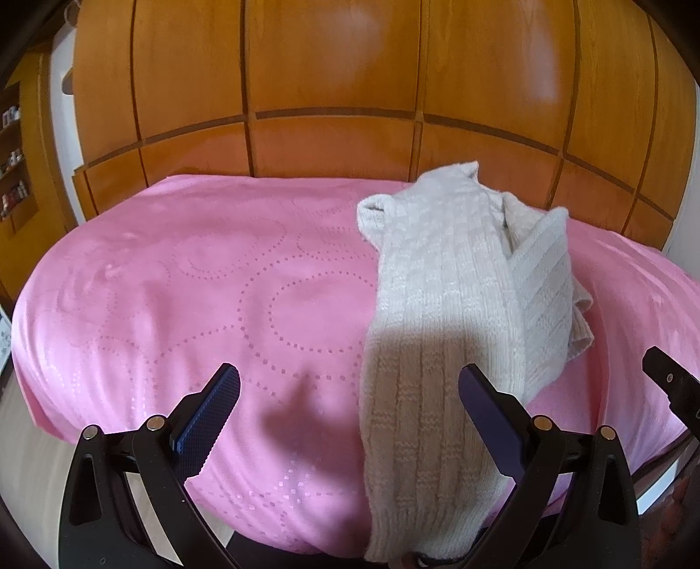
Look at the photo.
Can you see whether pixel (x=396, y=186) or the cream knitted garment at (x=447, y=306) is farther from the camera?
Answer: pixel (x=396, y=186)
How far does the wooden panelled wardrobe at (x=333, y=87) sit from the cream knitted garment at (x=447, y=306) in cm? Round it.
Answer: 51
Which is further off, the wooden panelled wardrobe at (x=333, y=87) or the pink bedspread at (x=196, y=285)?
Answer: wooden panelled wardrobe
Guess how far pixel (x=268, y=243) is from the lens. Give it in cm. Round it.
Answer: 32
